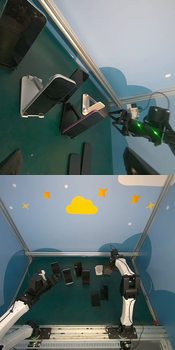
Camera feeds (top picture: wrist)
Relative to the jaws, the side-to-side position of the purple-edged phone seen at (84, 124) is 4.1 centimetres to the right.
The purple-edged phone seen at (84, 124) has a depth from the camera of 34.2 centimetres.
